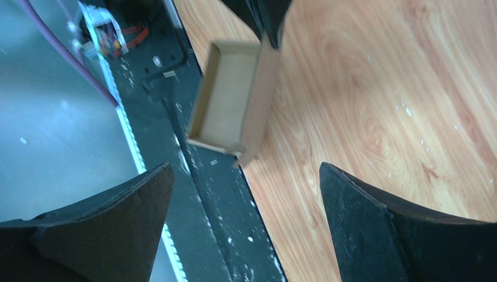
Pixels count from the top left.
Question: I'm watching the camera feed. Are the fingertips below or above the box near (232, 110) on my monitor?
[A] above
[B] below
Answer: [B]

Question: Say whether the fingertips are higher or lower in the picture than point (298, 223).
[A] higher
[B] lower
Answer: [A]

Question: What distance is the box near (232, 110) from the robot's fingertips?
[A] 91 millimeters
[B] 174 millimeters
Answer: [B]

